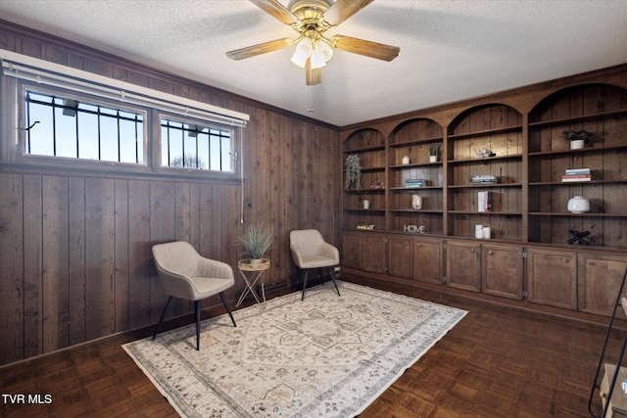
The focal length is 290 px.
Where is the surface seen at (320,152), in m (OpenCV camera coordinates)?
(0.12, -0.92, 4.75)

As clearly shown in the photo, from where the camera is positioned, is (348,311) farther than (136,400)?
Yes

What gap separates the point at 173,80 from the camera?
9.93 ft

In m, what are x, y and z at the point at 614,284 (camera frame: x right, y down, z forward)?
(2.87, 0.72, 2.79)

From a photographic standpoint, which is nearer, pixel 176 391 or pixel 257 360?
pixel 176 391

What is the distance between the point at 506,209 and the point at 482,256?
0.73 metres

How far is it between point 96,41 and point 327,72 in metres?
1.99

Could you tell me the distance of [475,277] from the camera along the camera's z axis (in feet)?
12.0

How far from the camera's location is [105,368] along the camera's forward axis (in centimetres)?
214

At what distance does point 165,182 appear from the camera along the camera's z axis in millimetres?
2990

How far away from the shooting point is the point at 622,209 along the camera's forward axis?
9.96 feet

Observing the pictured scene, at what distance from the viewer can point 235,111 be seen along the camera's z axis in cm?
357

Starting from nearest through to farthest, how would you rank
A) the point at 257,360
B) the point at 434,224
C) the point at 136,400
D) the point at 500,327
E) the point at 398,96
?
the point at 136,400 → the point at 257,360 → the point at 500,327 → the point at 398,96 → the point at 434,224

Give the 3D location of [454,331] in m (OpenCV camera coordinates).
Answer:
(1.31, 1.14, 2.73)

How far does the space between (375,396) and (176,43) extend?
9.89ft

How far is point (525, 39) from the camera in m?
2.33

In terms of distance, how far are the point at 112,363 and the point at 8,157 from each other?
1712 mm

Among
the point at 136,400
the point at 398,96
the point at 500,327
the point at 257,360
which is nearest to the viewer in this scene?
the point at 136,400

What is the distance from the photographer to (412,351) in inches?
92.3

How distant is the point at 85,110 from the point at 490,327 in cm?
424

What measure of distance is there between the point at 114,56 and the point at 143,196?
1.26m

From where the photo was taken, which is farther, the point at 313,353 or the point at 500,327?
the point at 500,327

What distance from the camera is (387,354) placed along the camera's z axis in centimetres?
229
